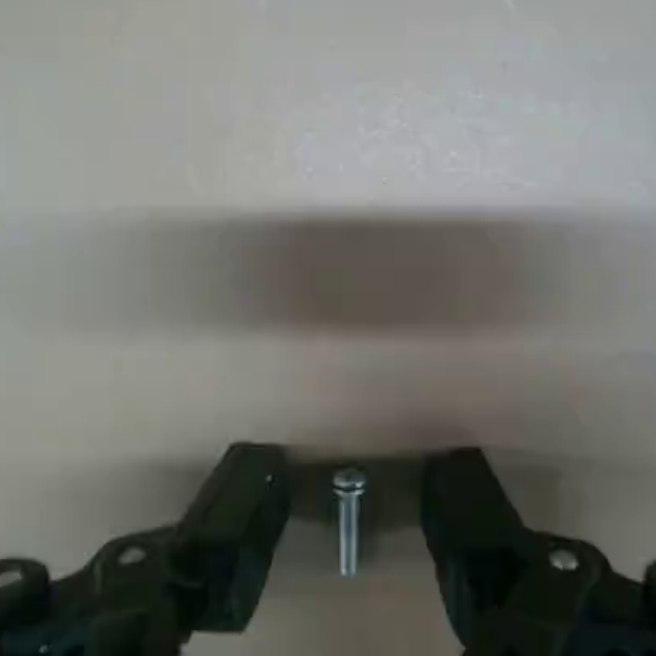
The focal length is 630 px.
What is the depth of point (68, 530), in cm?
16.5
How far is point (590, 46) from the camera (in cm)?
14.9
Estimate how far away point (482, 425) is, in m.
0.159
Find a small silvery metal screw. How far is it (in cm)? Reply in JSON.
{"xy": [349, 482], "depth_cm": 15.7}
